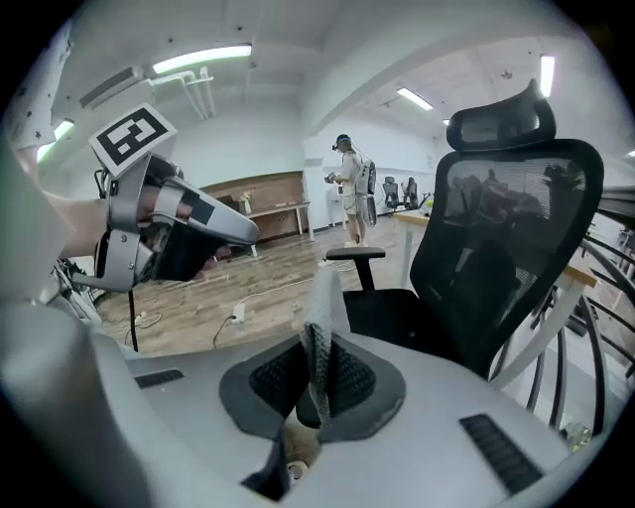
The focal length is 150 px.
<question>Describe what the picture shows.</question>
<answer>A fisheye view from a gripper shows a bright room with a wooden floor, a black office chair close by on the right and a person wearing a backpack standing further back.</answer>
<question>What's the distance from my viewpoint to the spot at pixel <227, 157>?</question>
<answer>approx. 2.28 meters</answer>
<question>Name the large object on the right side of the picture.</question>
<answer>A black mesh office chair</answer>
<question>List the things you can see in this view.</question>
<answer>There is a black mesh office chair, a standing person with a backpack, tables, more chairs, ceiling lights, a black-and-white square marker and parts of a gripper device.</answer>
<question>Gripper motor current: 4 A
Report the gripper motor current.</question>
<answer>The gripper motor current is 4 A.</answer>
